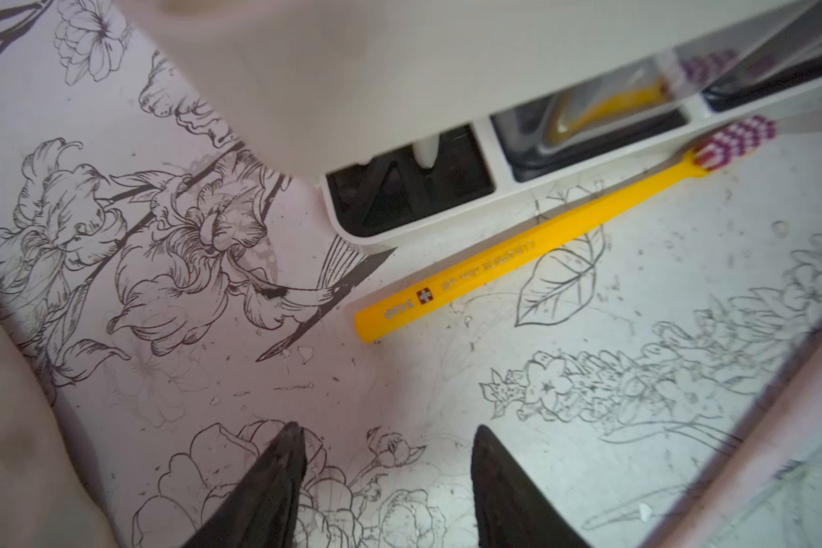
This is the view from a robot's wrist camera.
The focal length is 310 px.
Where is the yellow toothbrush seen at (737, 139) relative to my fingertips, in my own frame? Measure in centimetres. right 13.5 cm, then up 7.5 cm, then forward 6.5 cm
